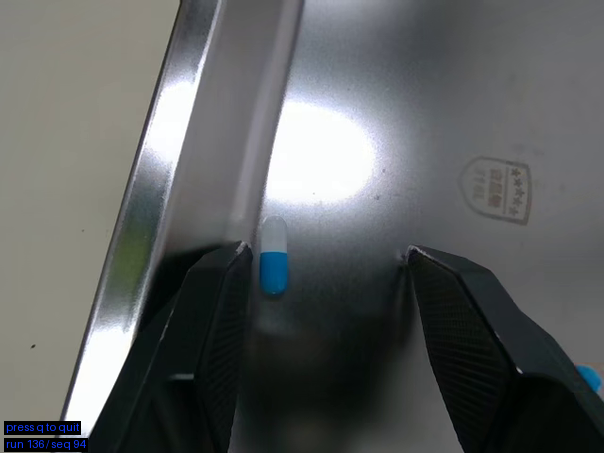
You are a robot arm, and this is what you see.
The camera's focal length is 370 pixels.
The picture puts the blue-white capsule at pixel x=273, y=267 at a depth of 0.101 m.
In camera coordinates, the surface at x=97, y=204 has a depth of 0.108 m.
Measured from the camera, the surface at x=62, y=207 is 0.108 m away.
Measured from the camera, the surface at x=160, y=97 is 0.087 m away.
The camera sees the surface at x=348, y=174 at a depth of 0.114 m.
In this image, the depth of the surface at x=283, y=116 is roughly 0.116 m.
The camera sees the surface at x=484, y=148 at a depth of 0.120 m.
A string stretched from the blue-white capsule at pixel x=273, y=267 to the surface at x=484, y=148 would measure 0.079 m.
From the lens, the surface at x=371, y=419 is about 0.101 m away.
